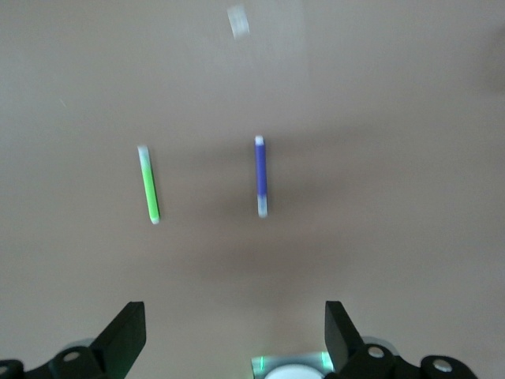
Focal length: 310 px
Which direction and how far sideways to align the fingertips with the green pen at column 148, row 184 (metres)?
My estimate is 0.171 meters to the left.
Do you need to move left to be aligned with the dark purple pen at column 260, row 175? Write 1 for yes and 0 for no.
0
How far must the end effector move forward until its tips are level with the dark purple pen at column 260, row 175 (metres)?
0.348 meters.
tcp to the green pen at column 148, row 184 along the approach axis, how far
I need it in metres.
0.360 meters more.
